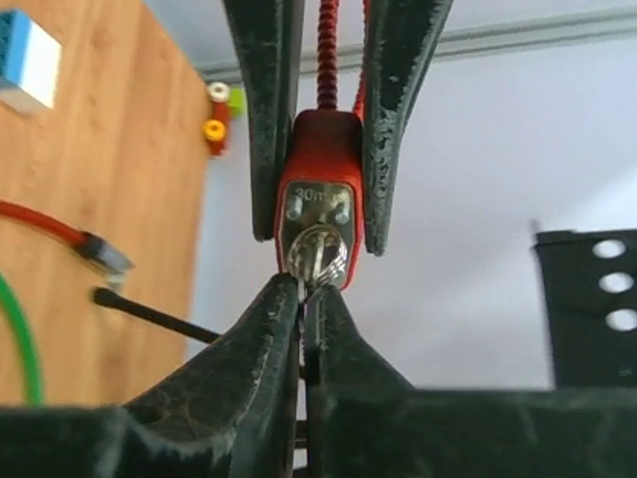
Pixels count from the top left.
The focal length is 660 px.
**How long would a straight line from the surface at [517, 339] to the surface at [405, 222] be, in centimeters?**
20.3 cm

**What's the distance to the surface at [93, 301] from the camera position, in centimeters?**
65.5 cm

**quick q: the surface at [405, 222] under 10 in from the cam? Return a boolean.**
false

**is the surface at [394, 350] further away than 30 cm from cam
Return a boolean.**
true

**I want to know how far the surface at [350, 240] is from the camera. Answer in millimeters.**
145 mm

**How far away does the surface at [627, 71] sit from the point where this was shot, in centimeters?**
84.8 cm

